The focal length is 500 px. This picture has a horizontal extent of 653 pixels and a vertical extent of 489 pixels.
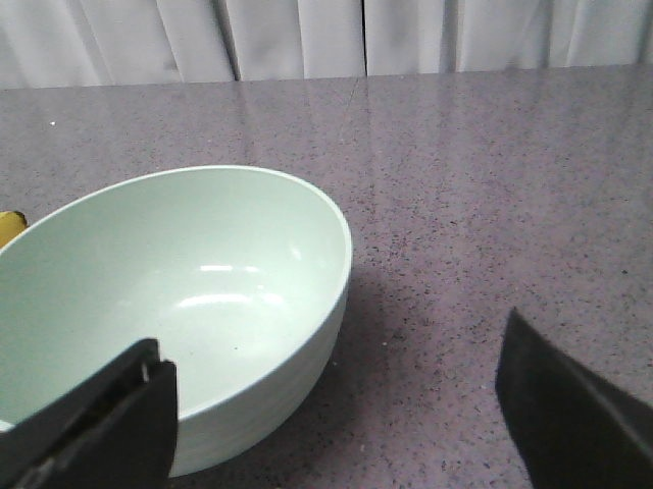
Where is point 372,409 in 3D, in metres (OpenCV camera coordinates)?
(0.028, 0.101, 0.287)

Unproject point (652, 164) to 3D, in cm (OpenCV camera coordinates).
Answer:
(30.0, -6.2, 46.1)

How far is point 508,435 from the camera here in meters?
0.27

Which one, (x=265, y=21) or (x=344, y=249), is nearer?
(x=344, y=249)

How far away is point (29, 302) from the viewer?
0.940 ft

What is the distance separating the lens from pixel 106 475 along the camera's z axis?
86 mm

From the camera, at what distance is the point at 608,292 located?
340 millimetres

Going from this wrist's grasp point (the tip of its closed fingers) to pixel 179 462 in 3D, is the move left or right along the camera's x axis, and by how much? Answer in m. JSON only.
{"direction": "left", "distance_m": 0.061}

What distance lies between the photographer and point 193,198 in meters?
0.34

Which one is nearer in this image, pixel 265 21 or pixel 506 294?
pixel 506 294

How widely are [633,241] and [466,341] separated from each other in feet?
0.54

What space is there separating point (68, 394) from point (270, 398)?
0.413 ft

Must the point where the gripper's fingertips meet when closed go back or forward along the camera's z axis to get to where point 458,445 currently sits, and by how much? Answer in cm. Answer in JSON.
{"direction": "forward", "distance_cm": 14.9}

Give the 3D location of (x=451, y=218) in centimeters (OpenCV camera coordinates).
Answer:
(10.9, -1.2, 42.6)

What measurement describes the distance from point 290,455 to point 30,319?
0.16 m

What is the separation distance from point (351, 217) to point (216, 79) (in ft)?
1.41

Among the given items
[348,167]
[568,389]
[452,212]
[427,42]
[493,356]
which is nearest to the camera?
[568,389]

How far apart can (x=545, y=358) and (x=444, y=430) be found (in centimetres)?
19.7

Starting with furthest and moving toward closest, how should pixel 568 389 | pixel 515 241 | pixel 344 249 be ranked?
pixel 515 241 → pixel 344 249 → pixel 568 389

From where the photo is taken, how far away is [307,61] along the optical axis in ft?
2.39

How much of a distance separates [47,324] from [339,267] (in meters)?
0.17

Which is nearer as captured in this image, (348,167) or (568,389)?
(568,389)

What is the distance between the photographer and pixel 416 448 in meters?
0.27

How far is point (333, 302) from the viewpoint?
22.0 cm

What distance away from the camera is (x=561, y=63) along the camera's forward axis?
2.203 feet

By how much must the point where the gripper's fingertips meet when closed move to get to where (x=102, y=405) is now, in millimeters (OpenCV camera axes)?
(-40, -3, -31)

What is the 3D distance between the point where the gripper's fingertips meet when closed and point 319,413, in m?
0.19
